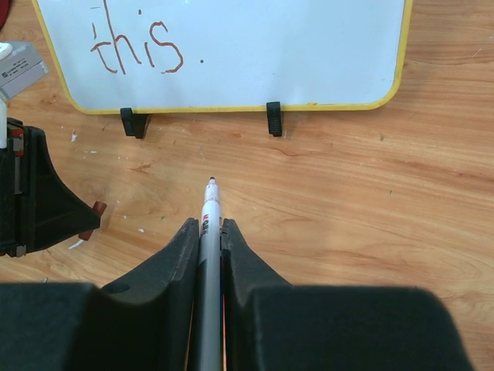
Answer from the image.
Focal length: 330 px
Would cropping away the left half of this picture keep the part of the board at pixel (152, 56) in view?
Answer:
No
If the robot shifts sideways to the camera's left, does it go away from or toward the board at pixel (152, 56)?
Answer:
Toward
